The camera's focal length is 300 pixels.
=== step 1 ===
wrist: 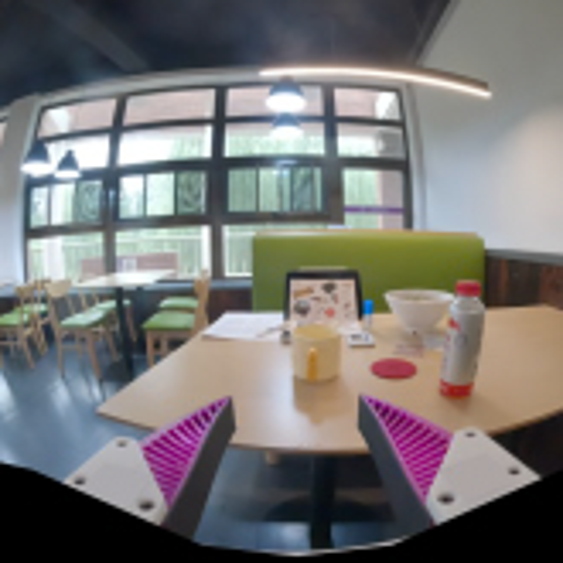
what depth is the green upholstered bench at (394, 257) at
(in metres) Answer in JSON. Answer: {"answer_m": 1.49}
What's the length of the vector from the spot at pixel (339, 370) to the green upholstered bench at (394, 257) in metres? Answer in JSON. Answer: {"answer_m": 1.11}
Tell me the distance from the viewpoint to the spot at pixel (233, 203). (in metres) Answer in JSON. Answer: {"answer_m": 3.18}
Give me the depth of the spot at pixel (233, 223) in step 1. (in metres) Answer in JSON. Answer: {"answer_m": 3.19}
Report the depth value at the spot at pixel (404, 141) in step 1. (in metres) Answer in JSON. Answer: {"answer_m": 2.99}
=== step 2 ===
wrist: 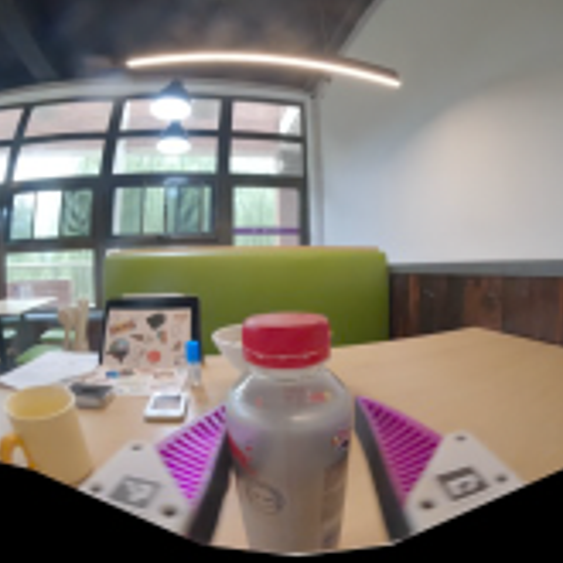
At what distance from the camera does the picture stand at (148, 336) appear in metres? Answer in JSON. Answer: {"answer_m": 0.63}
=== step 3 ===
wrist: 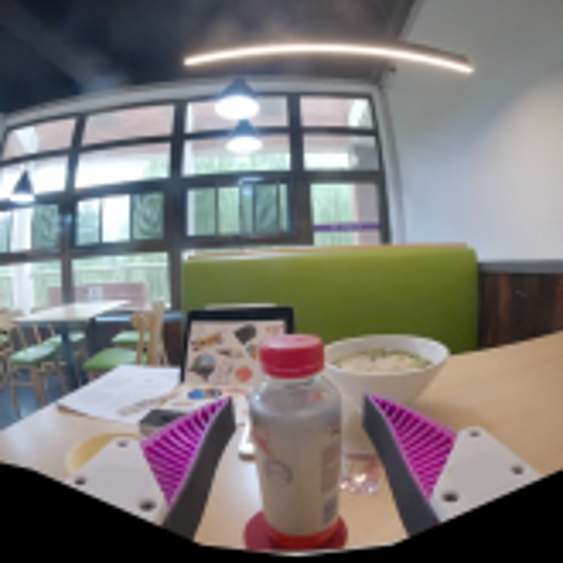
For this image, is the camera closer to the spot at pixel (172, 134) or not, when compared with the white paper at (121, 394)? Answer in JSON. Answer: {"answer": false}
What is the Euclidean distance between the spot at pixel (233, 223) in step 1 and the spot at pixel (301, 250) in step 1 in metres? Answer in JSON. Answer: {"answer_m": 1.82}
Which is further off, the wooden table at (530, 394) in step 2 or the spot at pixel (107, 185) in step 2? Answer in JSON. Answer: {"answer": "spot at pixel (107, 185) in step 2"}
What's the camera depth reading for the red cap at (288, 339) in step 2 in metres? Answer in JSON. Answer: {"answer_m": 0.12}
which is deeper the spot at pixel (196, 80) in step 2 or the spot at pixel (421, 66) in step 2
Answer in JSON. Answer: {"answer": "spot at pixel (196, 80) in step 2"}
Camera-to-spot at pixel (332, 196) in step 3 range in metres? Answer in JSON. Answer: {"answer_m": 2.95}
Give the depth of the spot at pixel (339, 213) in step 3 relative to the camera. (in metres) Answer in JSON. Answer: {"answer_m": 2.96}
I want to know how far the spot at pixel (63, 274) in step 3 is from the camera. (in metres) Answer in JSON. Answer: {"answer_m": 2.76}
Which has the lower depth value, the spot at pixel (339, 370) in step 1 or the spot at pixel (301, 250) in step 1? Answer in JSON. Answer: {"answer": "spot at pixel (339, 370) in step 1"}
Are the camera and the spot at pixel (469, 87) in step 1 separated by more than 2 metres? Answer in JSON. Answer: {"answer": false}
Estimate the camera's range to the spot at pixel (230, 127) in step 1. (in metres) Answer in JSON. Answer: {"answer_m": 3.05}
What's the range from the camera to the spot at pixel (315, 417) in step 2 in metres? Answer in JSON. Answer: {"answer_m": 0.11}
